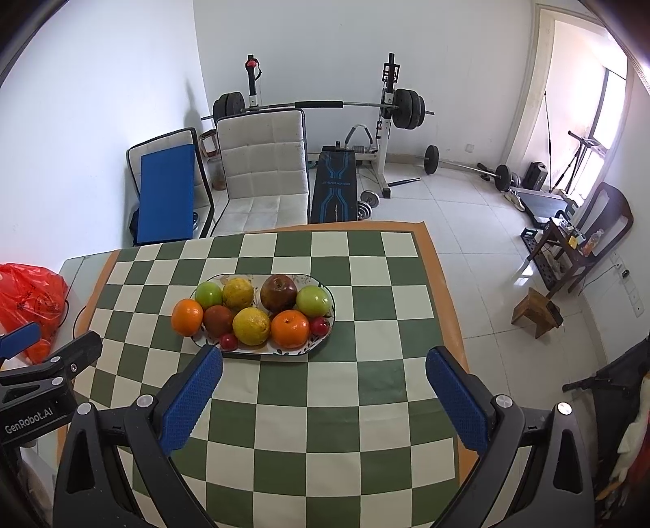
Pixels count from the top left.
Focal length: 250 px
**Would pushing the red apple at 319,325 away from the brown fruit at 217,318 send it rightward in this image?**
yes

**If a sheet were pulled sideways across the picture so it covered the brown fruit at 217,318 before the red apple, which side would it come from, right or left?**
left

